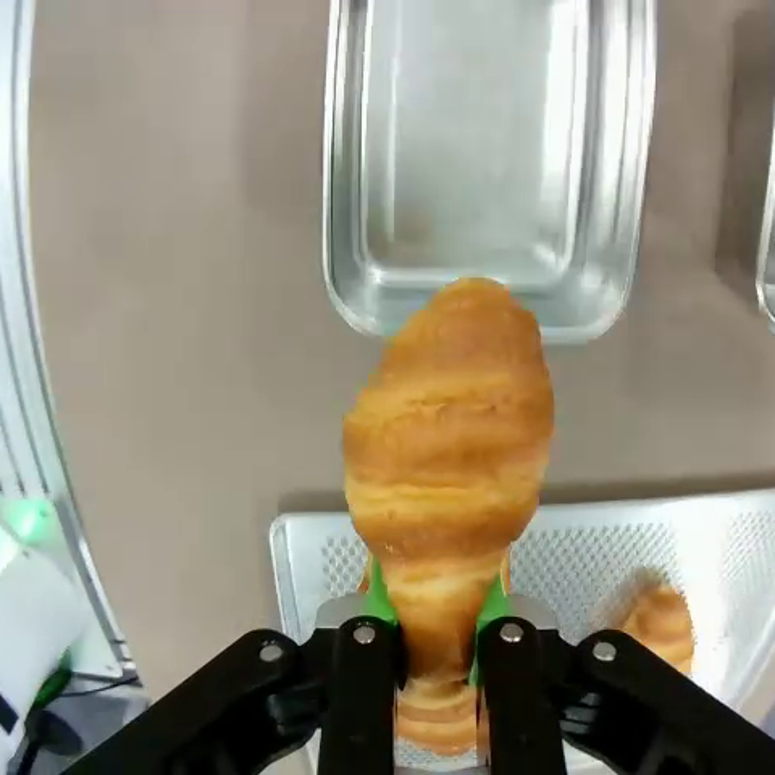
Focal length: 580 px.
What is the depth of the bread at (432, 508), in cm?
11.7
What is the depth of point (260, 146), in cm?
24.9
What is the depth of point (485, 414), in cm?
11.0
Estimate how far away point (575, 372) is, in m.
0.311
